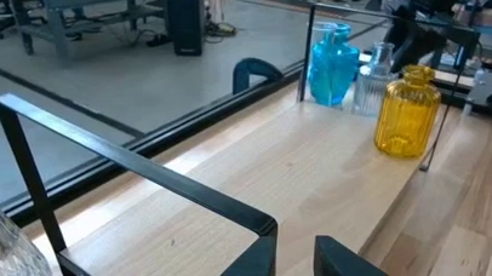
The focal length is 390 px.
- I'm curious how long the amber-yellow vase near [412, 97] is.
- 4.1 in
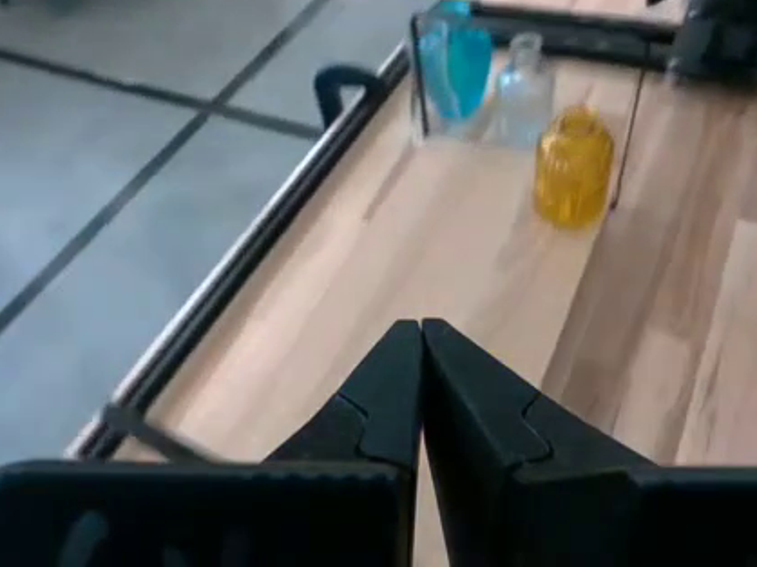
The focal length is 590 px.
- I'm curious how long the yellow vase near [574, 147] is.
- 3.9 in
